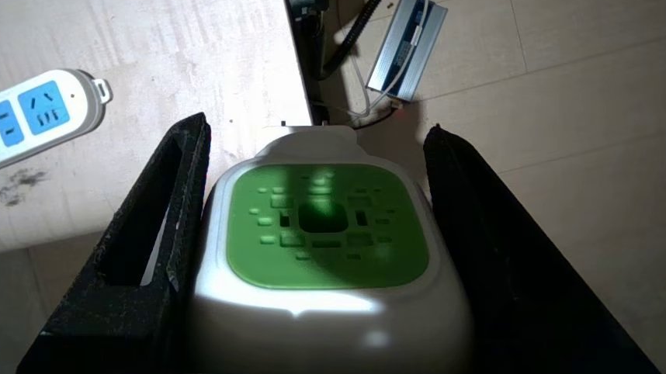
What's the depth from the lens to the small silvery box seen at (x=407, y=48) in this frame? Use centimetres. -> 116.6 cm.
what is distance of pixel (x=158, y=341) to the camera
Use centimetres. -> 6.7 cm.
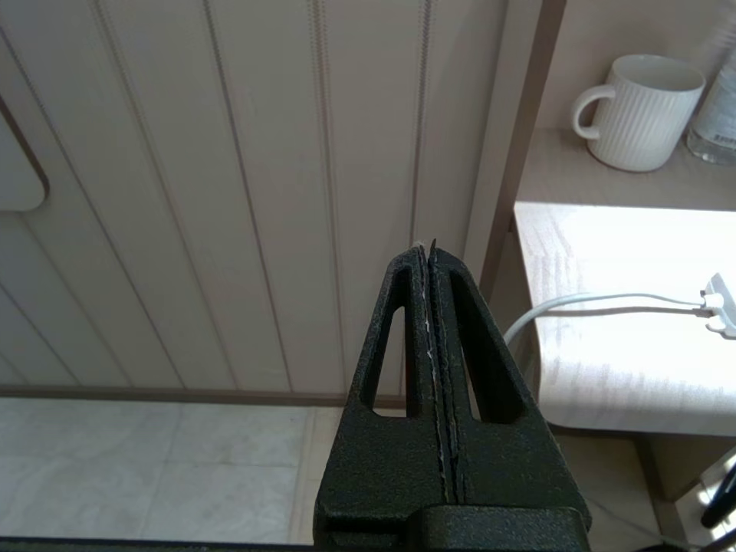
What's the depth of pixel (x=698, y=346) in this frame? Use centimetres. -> 41.3 cm.
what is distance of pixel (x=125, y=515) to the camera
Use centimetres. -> 110.6 cm.
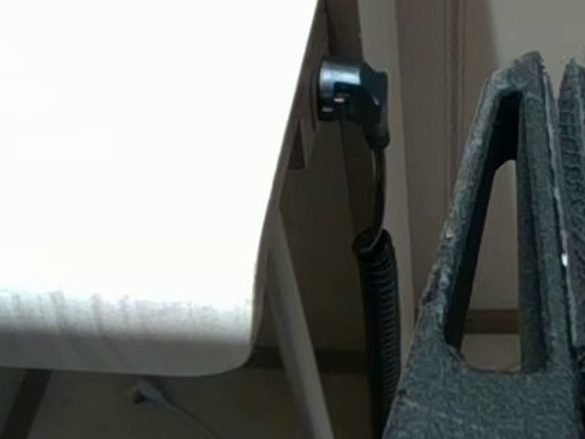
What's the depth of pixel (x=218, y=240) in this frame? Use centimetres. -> 42.2 cm.
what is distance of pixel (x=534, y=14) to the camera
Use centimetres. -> 79.7 cm.
